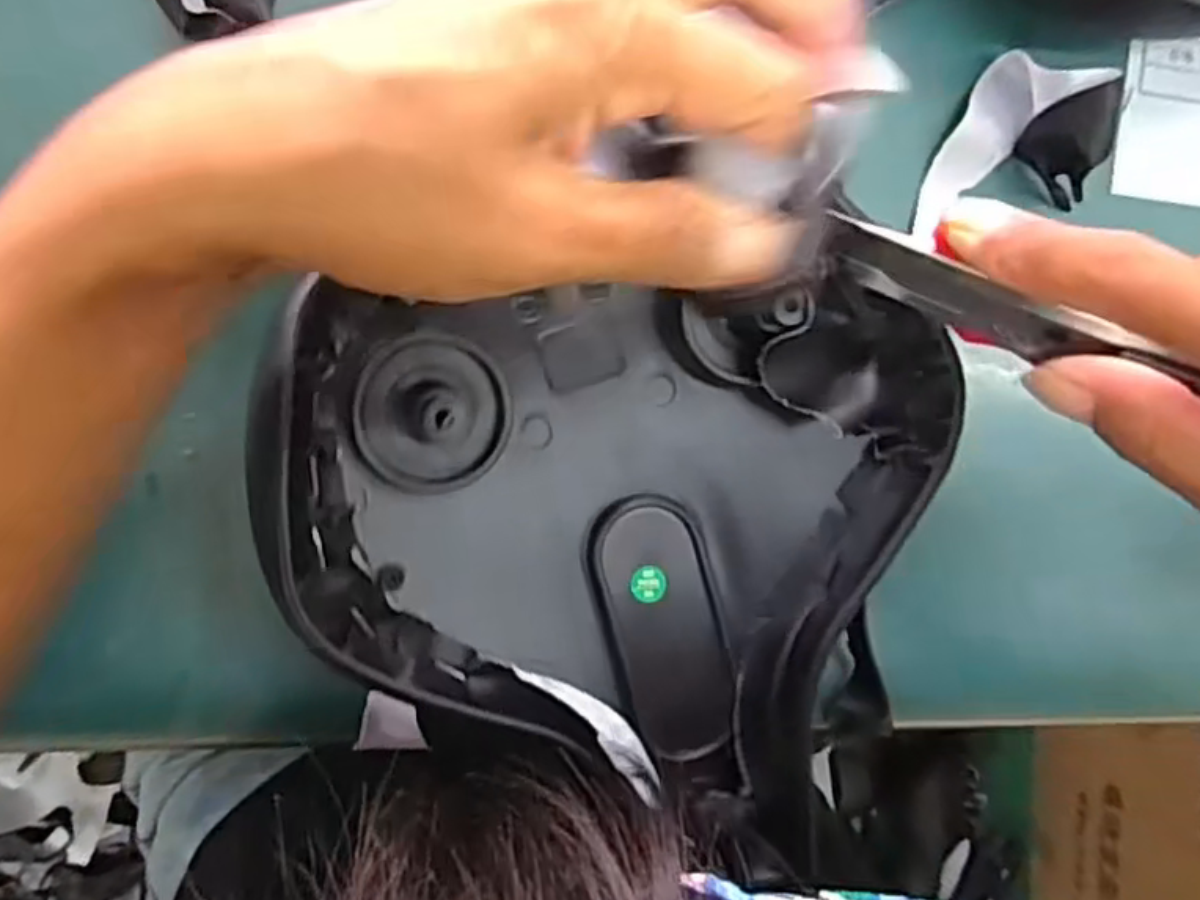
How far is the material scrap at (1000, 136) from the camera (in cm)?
29.8
